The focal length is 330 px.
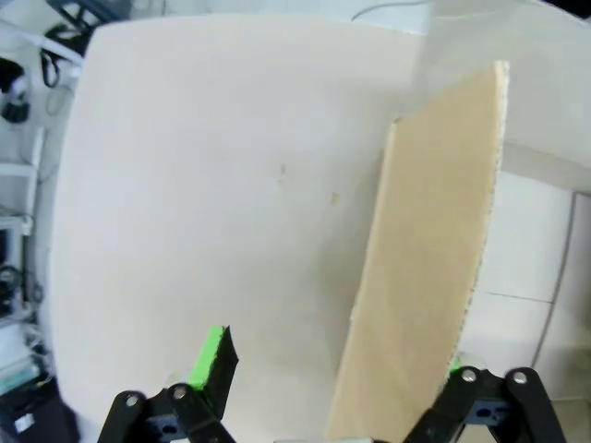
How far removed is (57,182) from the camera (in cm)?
36.8

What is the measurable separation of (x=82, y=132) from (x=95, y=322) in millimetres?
252

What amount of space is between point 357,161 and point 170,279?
0.784 ft

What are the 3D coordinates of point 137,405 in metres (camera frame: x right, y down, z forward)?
(-0.052, 0.053, 0.088)

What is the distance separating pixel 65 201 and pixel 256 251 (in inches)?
11.01

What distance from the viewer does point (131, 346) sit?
371 mm

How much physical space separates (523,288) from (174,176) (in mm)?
397

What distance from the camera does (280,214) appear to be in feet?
1.08

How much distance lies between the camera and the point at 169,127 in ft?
1.11

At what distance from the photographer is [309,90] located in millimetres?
314

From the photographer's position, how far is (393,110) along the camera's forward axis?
0.30 meters

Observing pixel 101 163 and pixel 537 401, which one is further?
pixel 101 163

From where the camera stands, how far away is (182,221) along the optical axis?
0.34m

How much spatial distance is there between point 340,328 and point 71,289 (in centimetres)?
35.9

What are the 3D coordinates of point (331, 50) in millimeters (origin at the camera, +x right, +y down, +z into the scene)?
(31, -194, 307)

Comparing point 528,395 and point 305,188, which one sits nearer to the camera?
point 528,395

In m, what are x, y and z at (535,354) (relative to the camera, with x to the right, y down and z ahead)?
(0.270, 0.136, 0.304)

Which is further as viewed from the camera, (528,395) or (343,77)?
(343,77)

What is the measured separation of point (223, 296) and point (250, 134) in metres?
0.17

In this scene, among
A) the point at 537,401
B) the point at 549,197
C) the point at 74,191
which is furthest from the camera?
the point at 74,191

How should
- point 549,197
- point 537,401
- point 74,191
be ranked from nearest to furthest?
point 537,401
point 549,197
point 74,191

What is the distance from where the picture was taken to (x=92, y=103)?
350mm

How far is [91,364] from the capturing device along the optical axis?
386 mm
